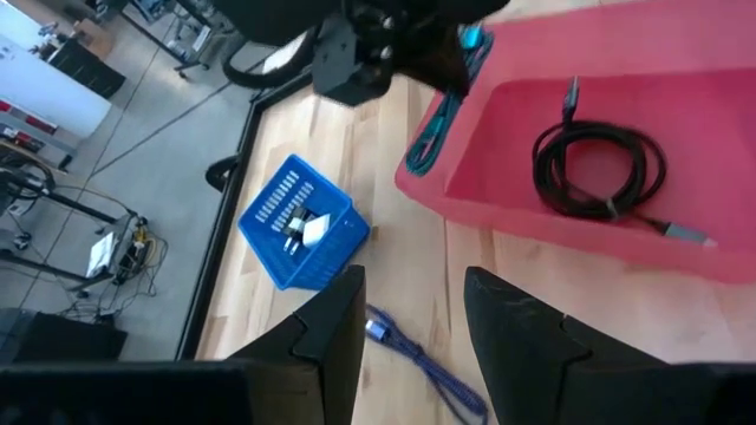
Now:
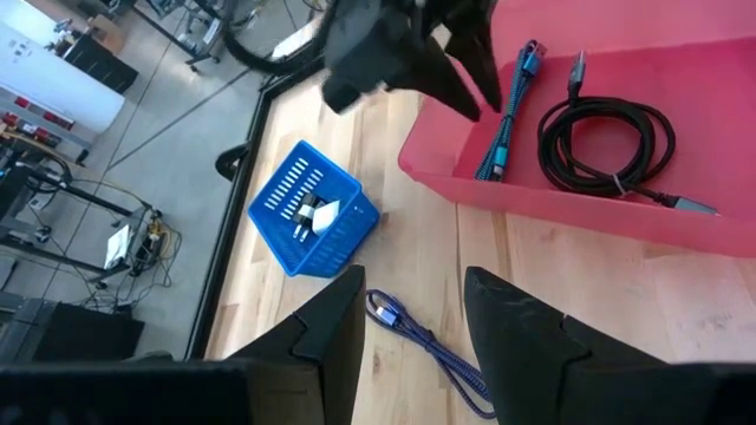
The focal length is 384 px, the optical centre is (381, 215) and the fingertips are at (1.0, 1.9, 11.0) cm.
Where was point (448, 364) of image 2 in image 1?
[436, 377]
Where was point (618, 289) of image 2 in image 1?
[599, 307]
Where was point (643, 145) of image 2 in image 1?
[635, 170]
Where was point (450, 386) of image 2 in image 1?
[438, 400]
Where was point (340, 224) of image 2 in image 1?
[331, 238]
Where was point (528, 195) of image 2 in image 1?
[519, 216]
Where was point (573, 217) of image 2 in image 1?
[561, 238]
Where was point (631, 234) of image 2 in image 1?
[618, 256]
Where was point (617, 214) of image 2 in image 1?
[606, 237]
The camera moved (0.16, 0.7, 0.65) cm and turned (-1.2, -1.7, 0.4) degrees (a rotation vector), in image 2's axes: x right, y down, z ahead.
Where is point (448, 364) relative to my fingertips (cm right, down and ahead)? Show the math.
Same point in image 1: (436, 377)
Lens distortion: small
Corrected for the turn = (436, 377) rotated by (1.2, 1.7, -0.4) degrees = (448, 368)
Parallax in y = 368 - 364 = 4 px, too small to triangulate
Depth ≈ 29.1 cm
Right of the camera = (x - centre x) · depth / focal length = (448 - 381) · 29.1 / 384 = 5.1 cm
Down from the camera = (y - centre y) · depth / focal length = (364 - 215) · 29.1 / 384 = 11.3 cm
Offset = (right, down, depth) - fingertips = (5.1, 11.3, 29.1) - (1.0, 1.9, 11.0) = (4.1, 9.4, 18.1) cm
Would the fingertips close on that exact spot? no
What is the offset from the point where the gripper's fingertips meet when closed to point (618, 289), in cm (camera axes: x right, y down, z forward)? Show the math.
Same point in image 1: (599, 307)
Lens distortion: small
Corrected for the turn = (599, 307) rotated by (1.2, 1.7, -0.4) degrees = (614, 298)
Parallax in y = 298 - 289 = 9 px, too small to triangulate
Depth ≈ 25.2 cm
Right of the camera ≈ 15.8 cm
Down from the camera ≈ 4.9 cm
Offset = (right, down, depth) - fingertips = (15.8, 4.9, 25.2) - (1.0, 1.9, 11.0) = (14.8, 3.0, 14.2) cm
Would the fingertips close on that exact spot? no
